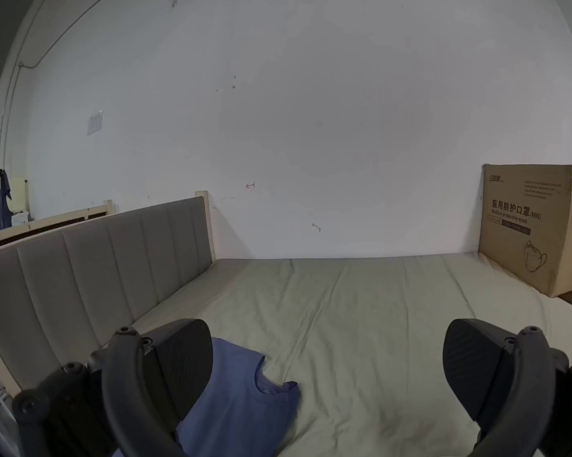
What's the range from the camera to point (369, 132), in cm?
About 99.8 centimeters
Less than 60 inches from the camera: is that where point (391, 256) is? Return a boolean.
True
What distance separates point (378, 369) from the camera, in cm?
About 42.3 centimeters
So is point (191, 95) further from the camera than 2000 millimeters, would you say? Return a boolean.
False
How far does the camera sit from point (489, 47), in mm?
About 665 millimeters
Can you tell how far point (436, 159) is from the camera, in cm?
About 95.0 centimeters
